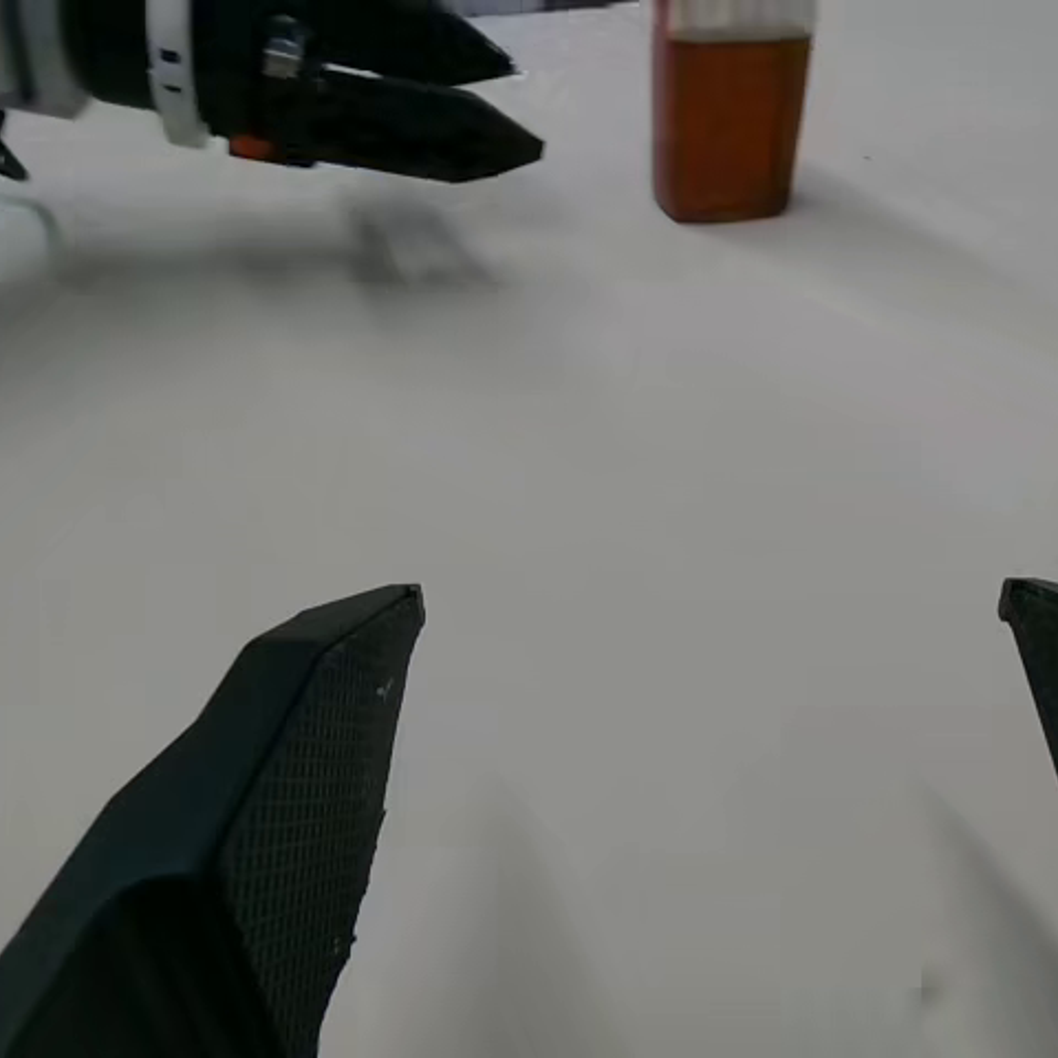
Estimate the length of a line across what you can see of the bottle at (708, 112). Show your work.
Physical size ≈ 6.2 cm
Opposite edges: (653, 112), (803, 112)
Size in pixels = 803 - 653 = 150 px
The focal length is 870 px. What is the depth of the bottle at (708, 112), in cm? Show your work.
Depth = focal length × physical size / size in pixels = 870 × 6.2 / 150 = 36.0 cm
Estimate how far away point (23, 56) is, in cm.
25.9
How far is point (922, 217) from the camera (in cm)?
36.9
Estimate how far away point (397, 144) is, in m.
0.287
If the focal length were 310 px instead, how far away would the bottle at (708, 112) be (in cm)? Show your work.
Depth = focal length × physical size / size in pixels = 310 × 6.2 / 150 = 12.8 cm
